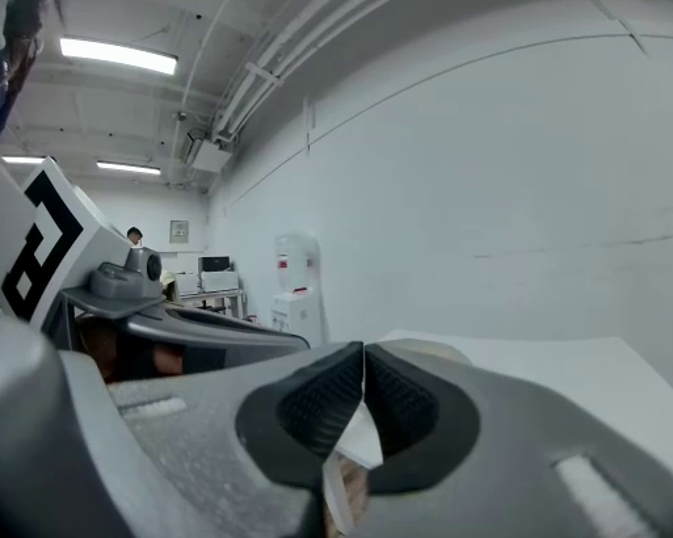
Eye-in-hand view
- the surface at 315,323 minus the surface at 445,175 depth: 70 cm
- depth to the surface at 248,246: 266 cm
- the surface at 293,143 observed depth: 193 cm
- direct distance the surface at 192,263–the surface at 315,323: 428 cm
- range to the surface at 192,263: 433 cm
